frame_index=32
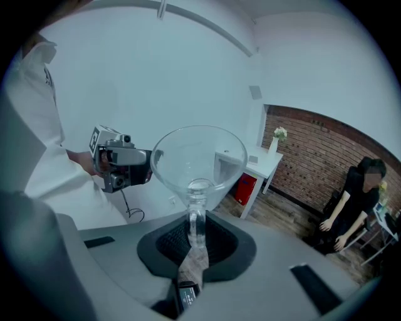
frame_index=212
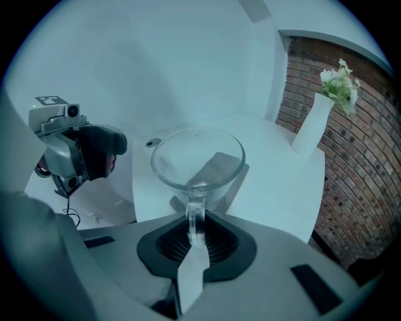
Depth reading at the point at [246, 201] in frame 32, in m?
1.214 m
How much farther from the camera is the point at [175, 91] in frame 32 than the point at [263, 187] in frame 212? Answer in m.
0.376 m
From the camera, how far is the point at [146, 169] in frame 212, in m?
0.233 m
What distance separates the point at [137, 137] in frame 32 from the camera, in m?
0.550 m
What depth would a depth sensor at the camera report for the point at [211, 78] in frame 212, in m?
0.370 m
